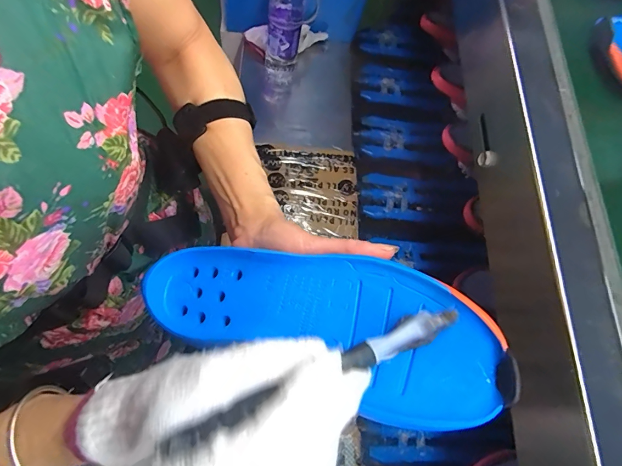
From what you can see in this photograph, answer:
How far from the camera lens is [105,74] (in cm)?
20.5

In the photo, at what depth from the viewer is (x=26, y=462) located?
0.691 ft

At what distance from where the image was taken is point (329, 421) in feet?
0.603

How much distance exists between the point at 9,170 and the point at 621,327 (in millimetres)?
393

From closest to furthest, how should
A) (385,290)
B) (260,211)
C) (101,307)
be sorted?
(385,290), (260,211), (101,307)

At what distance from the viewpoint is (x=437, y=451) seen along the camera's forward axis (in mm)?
615

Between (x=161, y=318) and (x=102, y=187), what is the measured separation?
4.16 inches

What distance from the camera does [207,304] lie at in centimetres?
27.9

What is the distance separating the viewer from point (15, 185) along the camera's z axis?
0.176 meters

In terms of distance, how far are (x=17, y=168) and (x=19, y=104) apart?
31mm

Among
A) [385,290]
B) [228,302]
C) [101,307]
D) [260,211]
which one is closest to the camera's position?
[385,290]

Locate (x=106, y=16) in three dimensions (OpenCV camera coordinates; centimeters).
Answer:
(-11.1, -11.7, 19.4)

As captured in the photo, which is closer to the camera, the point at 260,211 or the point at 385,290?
the point at 385,290

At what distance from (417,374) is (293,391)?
8.9cm

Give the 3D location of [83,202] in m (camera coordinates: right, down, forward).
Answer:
(-0.136, -0.019, 0.214)

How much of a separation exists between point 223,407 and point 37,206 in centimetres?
14.4

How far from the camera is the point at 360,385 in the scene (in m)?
0.191

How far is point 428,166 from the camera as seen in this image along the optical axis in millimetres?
779

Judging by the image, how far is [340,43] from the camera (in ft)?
2.684

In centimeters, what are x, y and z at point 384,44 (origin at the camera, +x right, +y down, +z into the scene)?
(16.6, -43.7, 87.6)

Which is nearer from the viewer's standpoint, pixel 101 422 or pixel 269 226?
pixel 101 422

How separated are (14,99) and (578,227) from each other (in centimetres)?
37.7
